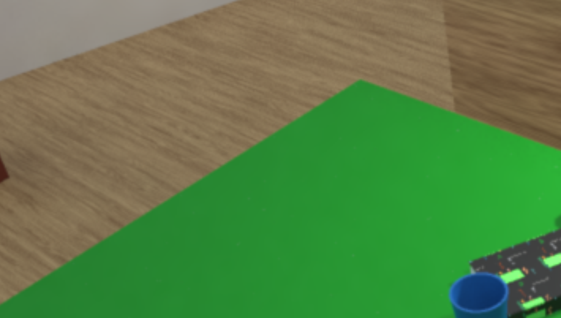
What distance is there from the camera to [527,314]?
1.28 meters

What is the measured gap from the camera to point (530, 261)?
135.3 cm

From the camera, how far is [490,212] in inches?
59.30

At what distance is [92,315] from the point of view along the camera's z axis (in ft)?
4.92
